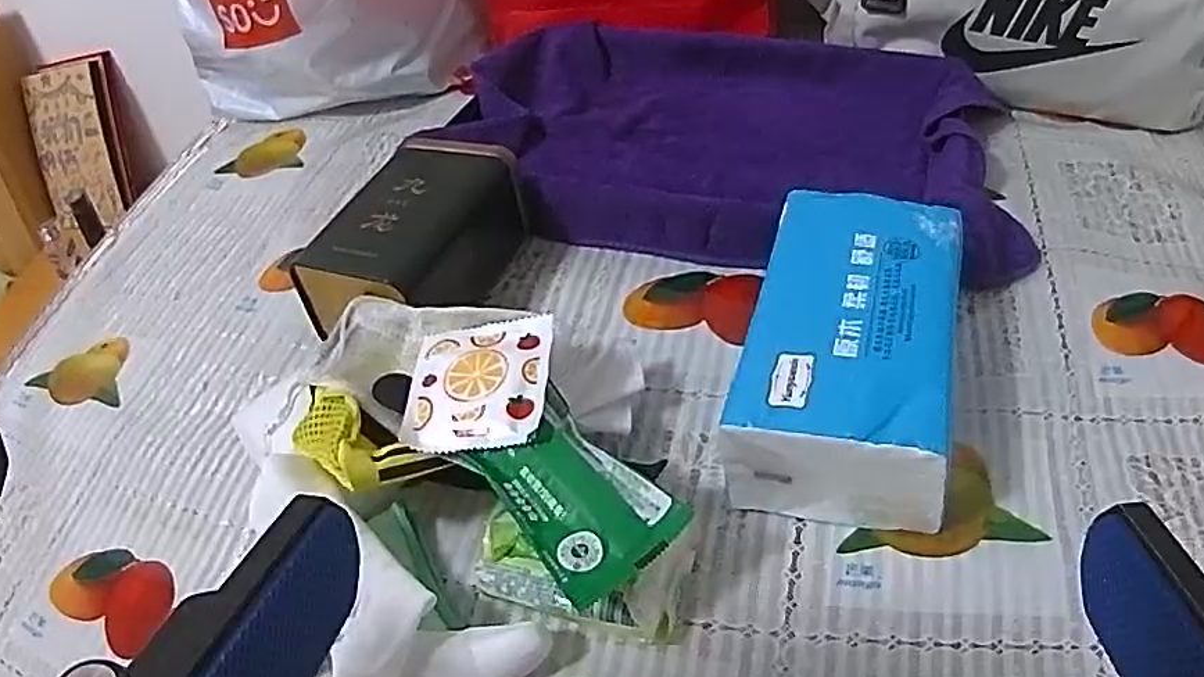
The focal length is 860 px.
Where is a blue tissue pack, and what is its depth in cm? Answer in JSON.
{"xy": [838, 403], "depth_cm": 31.7}
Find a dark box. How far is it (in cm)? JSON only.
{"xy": [437, 226], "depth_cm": 41.3}
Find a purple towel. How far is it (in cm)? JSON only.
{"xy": [645, 139], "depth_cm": 57.1}
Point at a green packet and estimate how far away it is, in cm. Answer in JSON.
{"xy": [583, 508], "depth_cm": 30.5}
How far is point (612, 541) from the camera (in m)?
0.294
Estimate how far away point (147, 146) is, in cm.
88.8
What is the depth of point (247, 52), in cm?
58.5
